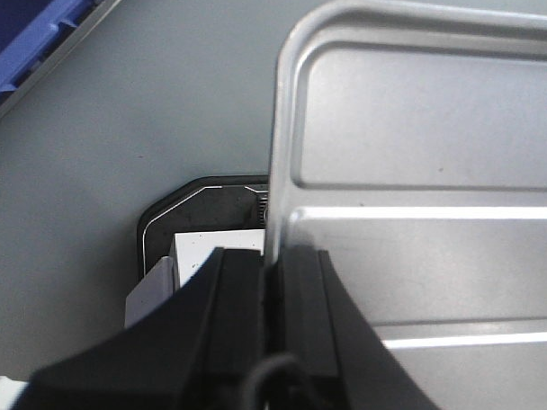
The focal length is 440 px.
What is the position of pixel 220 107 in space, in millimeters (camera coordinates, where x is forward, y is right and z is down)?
(954, -114, -212)

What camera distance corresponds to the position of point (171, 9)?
99.1cm

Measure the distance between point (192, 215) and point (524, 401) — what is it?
85.5cm

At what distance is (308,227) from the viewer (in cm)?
14.3

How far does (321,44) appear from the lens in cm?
13.0

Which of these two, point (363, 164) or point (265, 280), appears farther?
point (363, 164)

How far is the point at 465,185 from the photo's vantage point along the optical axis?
0.508 ft

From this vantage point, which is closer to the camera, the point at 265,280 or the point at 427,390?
the point at 265,280

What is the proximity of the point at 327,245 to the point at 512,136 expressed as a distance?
0.074 metres

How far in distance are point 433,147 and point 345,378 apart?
9.7 centimetres

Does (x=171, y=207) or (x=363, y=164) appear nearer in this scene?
(x=363, y=164)

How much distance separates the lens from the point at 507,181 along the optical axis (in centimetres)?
15.9

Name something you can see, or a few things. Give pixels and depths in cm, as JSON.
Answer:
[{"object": "tray", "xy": [414, 168], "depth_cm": 14.9}]

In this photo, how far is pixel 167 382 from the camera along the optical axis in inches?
2.52

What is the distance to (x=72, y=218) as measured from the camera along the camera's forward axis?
3.029 feet

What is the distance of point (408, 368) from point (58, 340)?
40.25 inches

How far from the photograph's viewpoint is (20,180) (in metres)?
0.906

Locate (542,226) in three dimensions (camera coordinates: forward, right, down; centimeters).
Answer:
(16.8, 9.9, 0.8)
